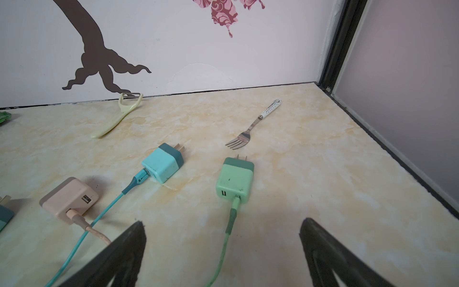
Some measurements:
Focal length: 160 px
### Quick sanity check: is the plug at (236, 173) closer than 60 millimetres to the end effector tips? (yes/no)
No

